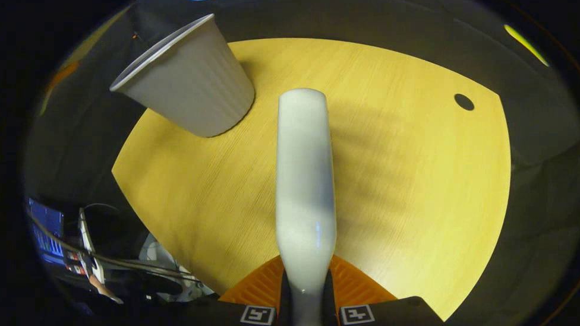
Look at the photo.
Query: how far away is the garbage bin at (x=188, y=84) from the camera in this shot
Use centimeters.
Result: 17.2
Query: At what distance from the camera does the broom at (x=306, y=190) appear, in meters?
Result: 0.090
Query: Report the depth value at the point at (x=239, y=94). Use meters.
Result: 0.245
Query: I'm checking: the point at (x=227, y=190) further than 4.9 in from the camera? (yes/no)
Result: Yes
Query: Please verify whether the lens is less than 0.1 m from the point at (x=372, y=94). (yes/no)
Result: No
